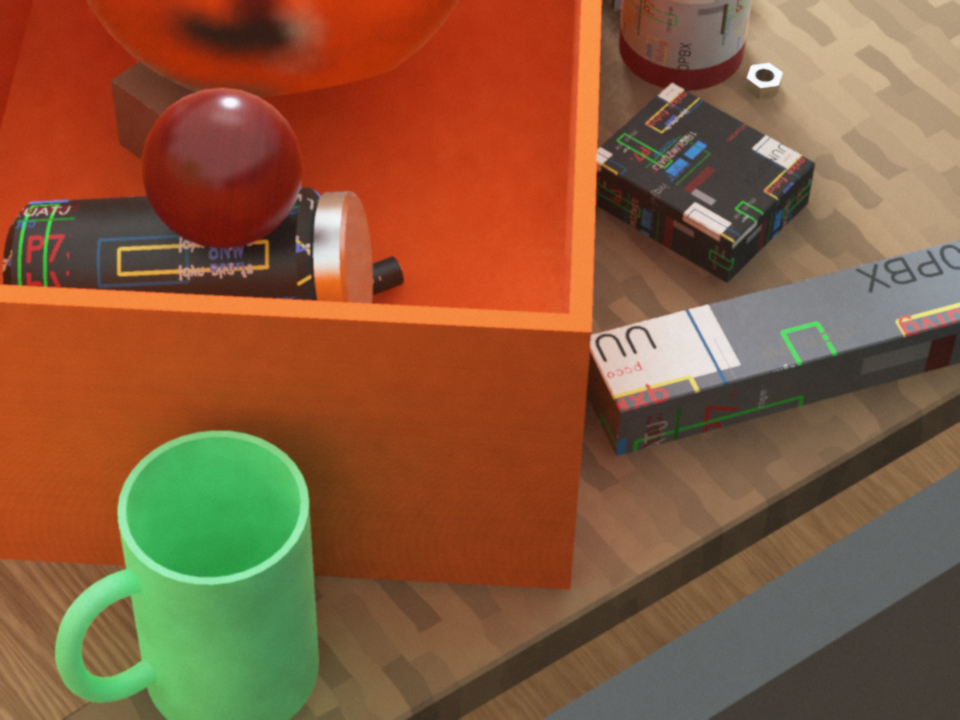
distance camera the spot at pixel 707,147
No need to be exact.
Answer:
It's roughly 115cm from the lens.
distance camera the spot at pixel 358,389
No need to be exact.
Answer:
It's roughly 92cm from the lens.
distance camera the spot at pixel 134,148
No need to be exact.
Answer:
It's roughly 117cm from the lens.
